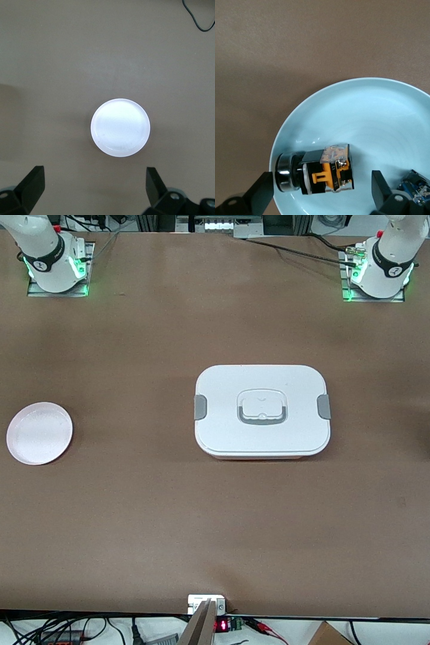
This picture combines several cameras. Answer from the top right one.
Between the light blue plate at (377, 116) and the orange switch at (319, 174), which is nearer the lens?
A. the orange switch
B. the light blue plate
A
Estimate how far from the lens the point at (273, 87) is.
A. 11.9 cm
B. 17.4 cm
B
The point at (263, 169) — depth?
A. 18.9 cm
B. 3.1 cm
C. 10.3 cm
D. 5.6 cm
A
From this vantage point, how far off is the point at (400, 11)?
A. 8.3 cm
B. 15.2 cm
B
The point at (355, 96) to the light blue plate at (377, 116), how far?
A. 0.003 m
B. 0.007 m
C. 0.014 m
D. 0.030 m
D
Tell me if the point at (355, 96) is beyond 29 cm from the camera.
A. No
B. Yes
A
